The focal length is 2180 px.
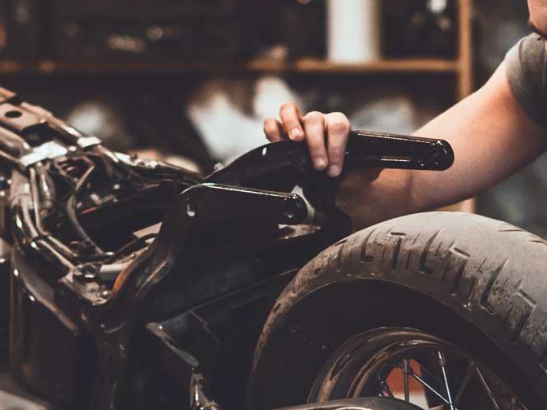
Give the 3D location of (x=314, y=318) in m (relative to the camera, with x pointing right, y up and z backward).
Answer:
(0.03, -0.08, -1.58)

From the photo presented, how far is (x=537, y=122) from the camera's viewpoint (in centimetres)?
195

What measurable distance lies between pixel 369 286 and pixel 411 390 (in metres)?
0.11

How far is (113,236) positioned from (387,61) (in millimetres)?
3124

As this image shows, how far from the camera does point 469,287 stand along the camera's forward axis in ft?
4.64

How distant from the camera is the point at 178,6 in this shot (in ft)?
16.2

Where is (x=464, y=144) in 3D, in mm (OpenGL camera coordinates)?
(173, 55, -1962)

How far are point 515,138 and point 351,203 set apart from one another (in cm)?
18

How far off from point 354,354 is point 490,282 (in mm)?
193

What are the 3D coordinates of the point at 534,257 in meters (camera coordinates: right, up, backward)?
(0.17, -0.03, -1.41)

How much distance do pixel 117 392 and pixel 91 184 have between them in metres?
0.28

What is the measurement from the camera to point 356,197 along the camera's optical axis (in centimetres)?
189

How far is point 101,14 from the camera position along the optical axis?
4.95 m

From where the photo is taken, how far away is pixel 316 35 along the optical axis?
511 cm

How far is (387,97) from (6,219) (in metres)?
3.16

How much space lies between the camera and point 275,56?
5035mm

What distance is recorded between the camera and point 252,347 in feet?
5.86

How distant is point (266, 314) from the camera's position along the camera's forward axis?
1767 millimetres
